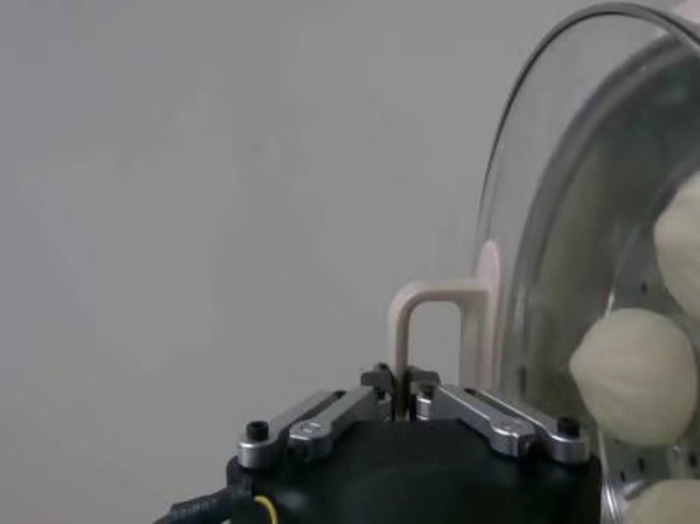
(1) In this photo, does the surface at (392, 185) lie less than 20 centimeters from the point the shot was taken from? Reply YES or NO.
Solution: NO.
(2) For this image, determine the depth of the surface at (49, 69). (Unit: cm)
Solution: About 53.2 centimeters.
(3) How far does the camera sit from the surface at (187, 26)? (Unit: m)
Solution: About 0.519 meters.
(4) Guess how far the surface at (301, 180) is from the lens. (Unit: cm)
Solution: About 52.1 centimeters.
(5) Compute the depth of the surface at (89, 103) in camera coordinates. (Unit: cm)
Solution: About 53.1 centimeters.
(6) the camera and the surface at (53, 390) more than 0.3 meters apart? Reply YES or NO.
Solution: YES.
